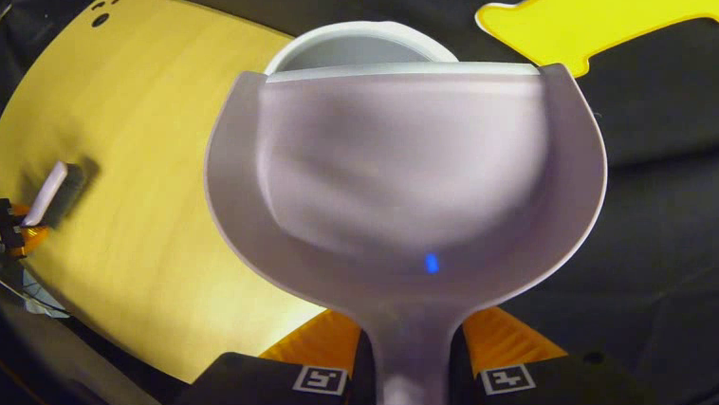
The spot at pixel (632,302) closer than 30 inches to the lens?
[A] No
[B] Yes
B
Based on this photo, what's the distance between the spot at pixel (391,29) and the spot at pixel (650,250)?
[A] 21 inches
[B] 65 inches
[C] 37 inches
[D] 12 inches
A
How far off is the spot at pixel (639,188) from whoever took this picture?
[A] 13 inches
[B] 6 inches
A
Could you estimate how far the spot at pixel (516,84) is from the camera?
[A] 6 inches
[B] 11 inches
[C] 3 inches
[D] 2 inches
A
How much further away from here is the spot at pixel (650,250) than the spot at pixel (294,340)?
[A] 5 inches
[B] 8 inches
B
